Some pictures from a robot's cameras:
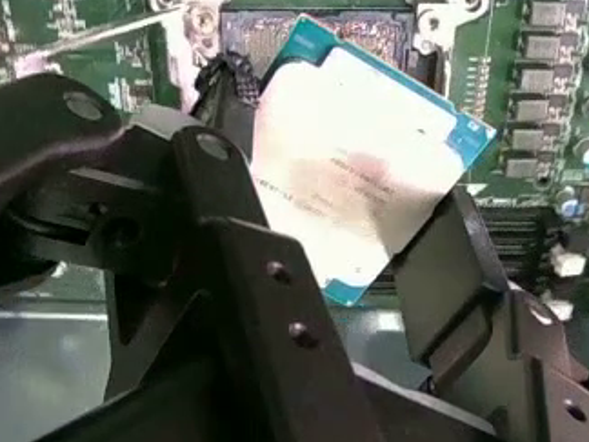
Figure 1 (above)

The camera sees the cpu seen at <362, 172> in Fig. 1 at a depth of 15.1 cm.
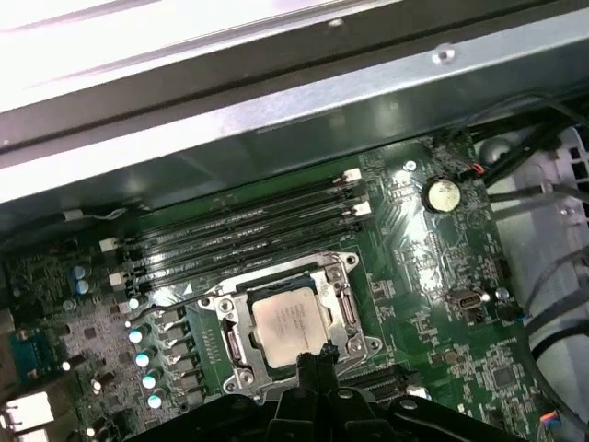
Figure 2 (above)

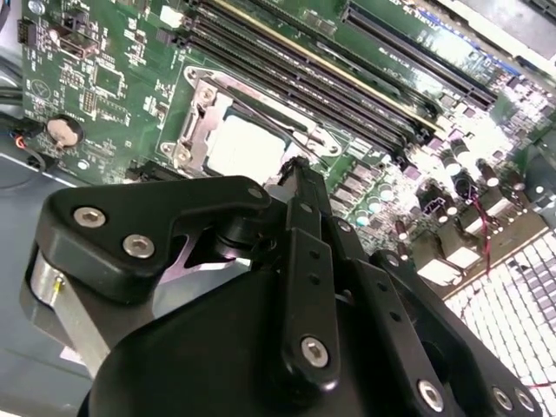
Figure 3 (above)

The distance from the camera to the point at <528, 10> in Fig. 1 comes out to 21.7 cm.
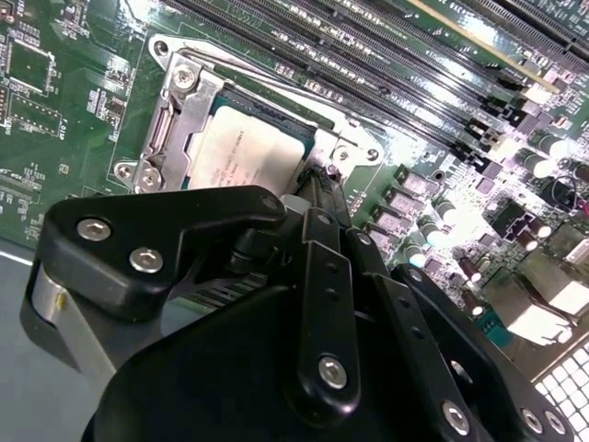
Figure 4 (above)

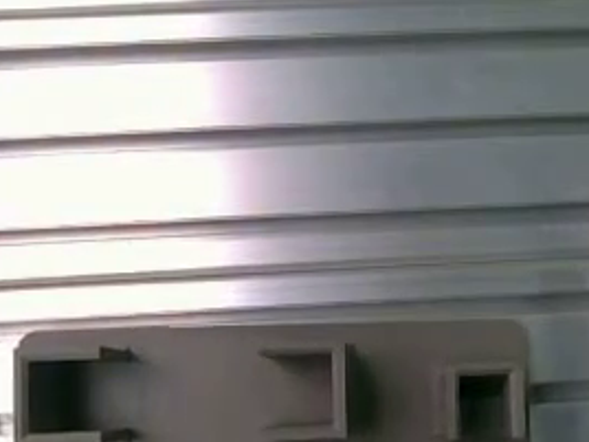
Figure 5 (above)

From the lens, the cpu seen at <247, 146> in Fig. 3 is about 21.3 cm away.
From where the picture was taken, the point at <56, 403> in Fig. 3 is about 16.7 cm away.
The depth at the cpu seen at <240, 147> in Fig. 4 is 14.9 cm.
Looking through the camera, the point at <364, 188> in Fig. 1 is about 15.3 cm away.
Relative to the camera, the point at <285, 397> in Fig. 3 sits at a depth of 6.2 cm.
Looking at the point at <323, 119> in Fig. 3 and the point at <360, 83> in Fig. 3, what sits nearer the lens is the point at <360, 83> in Fig. 3.
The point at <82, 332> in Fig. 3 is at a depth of 7.1 cm.
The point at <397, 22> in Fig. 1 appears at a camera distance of 22.0 cm.
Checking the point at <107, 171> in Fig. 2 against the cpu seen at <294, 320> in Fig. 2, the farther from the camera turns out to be the cpu seen at <294, 320> in Fig. 2.
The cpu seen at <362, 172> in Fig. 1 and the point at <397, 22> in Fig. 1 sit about 8.8 cm from each other.
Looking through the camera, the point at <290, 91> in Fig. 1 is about 14.1 cm away.
